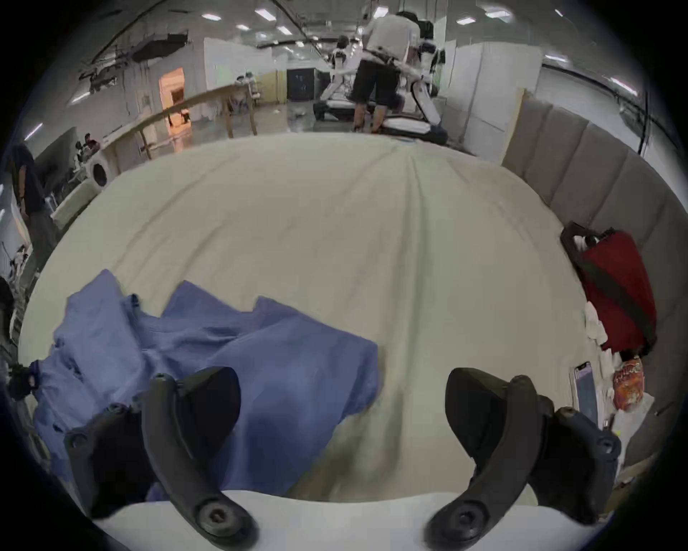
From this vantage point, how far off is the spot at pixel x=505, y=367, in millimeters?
134 millimeters.
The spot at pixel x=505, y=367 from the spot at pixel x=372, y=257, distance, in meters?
0.170 meters.
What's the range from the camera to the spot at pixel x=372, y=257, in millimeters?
207 millimeters.
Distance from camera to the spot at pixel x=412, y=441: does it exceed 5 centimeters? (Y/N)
Y.
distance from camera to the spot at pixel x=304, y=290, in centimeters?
18.0 centimeters.
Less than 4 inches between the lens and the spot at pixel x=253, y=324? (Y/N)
N.
